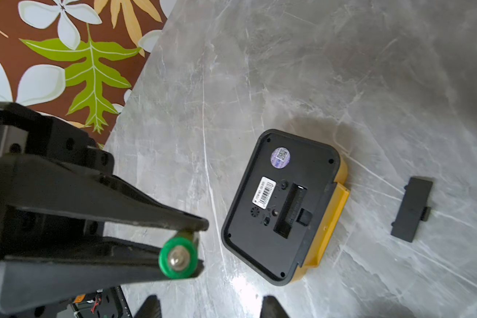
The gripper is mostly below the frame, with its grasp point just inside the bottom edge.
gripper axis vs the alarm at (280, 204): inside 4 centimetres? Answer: no
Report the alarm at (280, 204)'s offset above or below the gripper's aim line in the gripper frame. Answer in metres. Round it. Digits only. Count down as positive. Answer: 0.07
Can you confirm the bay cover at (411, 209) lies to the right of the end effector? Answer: yes
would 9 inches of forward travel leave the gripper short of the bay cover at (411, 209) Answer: no
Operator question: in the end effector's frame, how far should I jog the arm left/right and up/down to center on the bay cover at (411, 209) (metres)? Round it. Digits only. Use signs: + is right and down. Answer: (0.19, 0.05)
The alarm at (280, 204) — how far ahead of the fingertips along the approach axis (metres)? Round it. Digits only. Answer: 0.17
